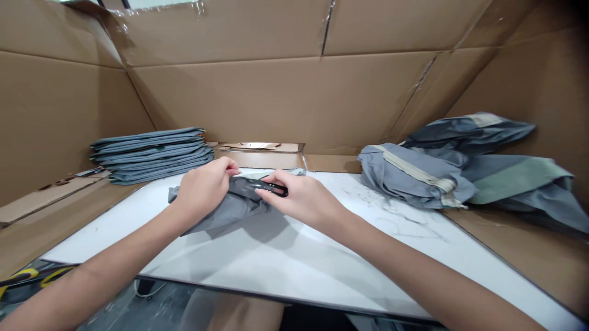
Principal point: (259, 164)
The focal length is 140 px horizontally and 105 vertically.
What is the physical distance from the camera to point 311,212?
0.164 meters

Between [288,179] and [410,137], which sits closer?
[288,179]

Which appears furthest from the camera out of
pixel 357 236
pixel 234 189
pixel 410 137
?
pixel 410 137

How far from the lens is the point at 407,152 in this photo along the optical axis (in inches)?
16.82

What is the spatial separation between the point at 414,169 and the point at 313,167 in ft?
0.886

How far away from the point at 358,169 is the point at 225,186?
1.683 feet

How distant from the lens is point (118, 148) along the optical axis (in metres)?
0.450

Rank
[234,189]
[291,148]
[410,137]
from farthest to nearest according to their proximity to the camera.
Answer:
1. [291,148]
2. [410,137]
3. [234,189]

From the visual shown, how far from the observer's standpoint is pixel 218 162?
0.210 meters

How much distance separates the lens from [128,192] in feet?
1.448

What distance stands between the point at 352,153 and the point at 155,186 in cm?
78.5

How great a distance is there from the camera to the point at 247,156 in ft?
2.212

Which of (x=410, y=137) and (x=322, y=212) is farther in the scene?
(x=410, y=137)

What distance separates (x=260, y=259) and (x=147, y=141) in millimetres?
543

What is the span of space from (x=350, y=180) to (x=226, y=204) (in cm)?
41.6

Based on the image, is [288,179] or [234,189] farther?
[234,189]

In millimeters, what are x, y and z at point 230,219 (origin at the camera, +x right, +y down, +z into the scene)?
(-45, 116, 227)

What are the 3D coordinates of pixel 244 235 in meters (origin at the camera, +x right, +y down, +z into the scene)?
(-0.030, 0.193, 0.295)

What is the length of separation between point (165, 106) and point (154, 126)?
0.471 feet

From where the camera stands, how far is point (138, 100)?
0.607 meters

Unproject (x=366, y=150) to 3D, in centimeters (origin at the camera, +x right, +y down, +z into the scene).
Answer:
(35.4, -6.2, 47.5)

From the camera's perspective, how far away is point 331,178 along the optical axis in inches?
19.11

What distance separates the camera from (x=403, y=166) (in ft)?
1.348
